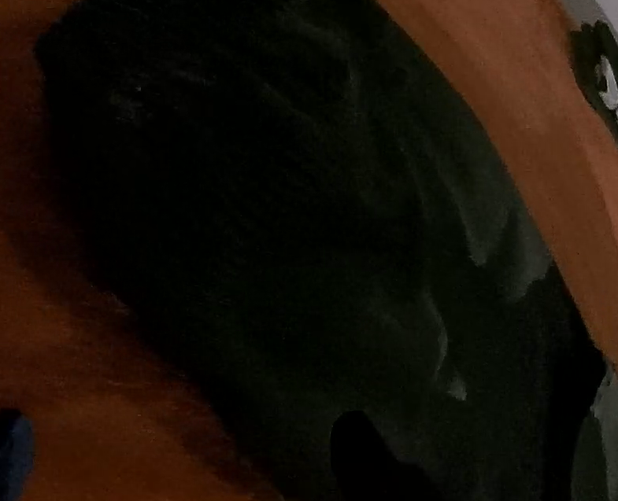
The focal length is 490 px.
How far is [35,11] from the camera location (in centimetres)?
15.9

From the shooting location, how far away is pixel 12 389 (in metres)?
0.121

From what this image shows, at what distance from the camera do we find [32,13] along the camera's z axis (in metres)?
0.158

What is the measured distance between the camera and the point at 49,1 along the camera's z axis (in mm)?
165

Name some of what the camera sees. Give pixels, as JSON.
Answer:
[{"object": "dark garment", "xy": [264, 193]}]
